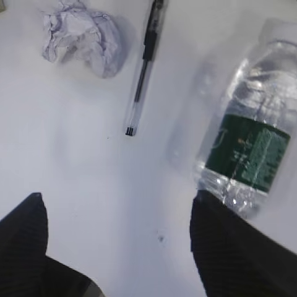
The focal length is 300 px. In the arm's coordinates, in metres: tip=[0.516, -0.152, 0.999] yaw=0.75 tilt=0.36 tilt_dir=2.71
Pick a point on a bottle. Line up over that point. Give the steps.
Bottle: pixel (250, 133)
Going straight down, the gripper lands at: (140, 142)
Error right in the picture: about 0.097 m
Error up in the picture: about 0.015 m
Picture right, in the arm's axes = (cos(yaw), sin(yaw)) = (cos(0.75), sin(0.75)) = (0.732, 0.682)
Picture up, in the arm's axes = (-sin(yaw), cos(yaw)) = (-0.682, 0.732)
Move = error right * picture right + error up * picture up = 0.097 * (0.732, 0.682) + 0.015 * (-0.682, 0.732) = (0.061, 0.077) m
Goal = tip + move = (0.516, -0.152) + (0.061, 0.077) = (0.577, -0.075) m
Length of the move = sqrt(0.061^2 + 0.077^2) = 0.098 m
Lined up before the move (within 0.02 m)? 0.098 >= 0.02, so no
